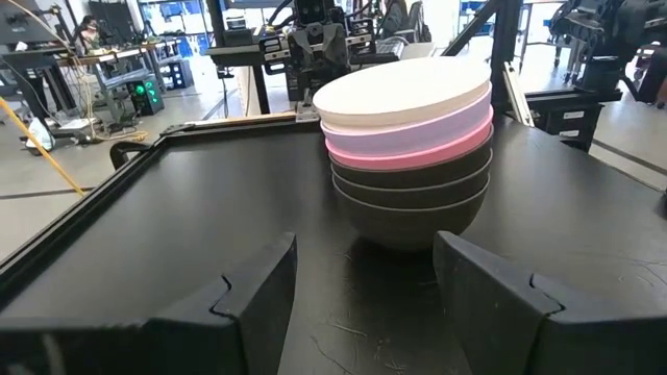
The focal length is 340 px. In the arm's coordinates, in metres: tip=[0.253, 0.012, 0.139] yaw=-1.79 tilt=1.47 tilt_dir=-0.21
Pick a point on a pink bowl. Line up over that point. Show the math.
Pink bowl: pixel (418, 156)
Spot straight below the gripper: below the picture
Gap right in the picture ≈ 0.047 m
Gap up in the picture ≈ 0.146 m
Picture right, in the arm's axes = (cos(yaw), sin(yaw)) = (cos(-1.79), sin(-1.79)) = (-0.217, -0.976)
Picture up, in the arm's axes = (-sin(yaw), cos(yaw)) = (0.976, -0.217)
Move = gap right · picture right + gap up · picture up = 0.047 · (-0.217, -0.976) + 0.146 · (0.976, -0.217) = (0.132, -0.078) m
New position = tip + move = (0.253, 0.012) + (0.132, -0.078) = (0.385, -0.066) m
Distance to move = √(0.132² + (-0.078)²) = 0.153 m
Lined up to begin with (within 0.02 m)? 0.153 ≥ 0.02, so no
